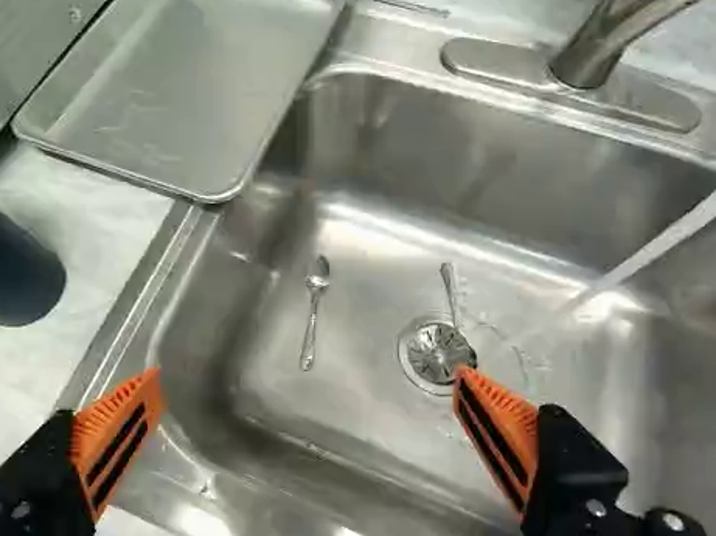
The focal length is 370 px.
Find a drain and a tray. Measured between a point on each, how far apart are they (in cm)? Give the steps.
Drain: at (434, 345), depth ~ 51.0 cm
Tray: at (174, 89), depth ~ 38.3 cm
Difference in the image plane ~ 42.3 cm
Depth difference = 51.0 - 38.3 = 12.7 cm
Total distance = sqrt(difference in the image plane**2 + depth difference**2) = sqrt(42.3**2 + 12.7**2) = 44.2 cm
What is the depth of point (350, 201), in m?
0.542
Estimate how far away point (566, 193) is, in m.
0.426
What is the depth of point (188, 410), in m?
0.337
